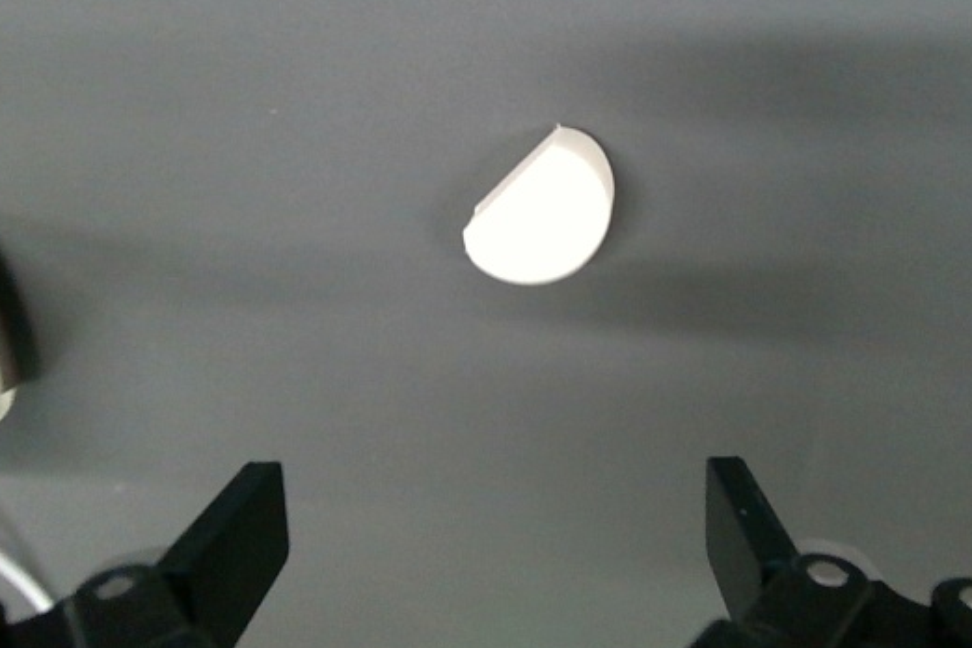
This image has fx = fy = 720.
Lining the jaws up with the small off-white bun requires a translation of 0.8 cm to the right and 6.2 cm up.
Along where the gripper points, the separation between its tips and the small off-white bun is 11.0 cm.
